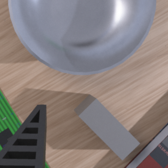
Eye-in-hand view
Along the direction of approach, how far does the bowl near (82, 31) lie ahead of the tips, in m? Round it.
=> 0.18 metres
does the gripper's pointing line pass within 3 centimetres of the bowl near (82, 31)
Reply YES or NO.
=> NO
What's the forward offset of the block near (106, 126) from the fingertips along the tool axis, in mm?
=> 97 millimetres
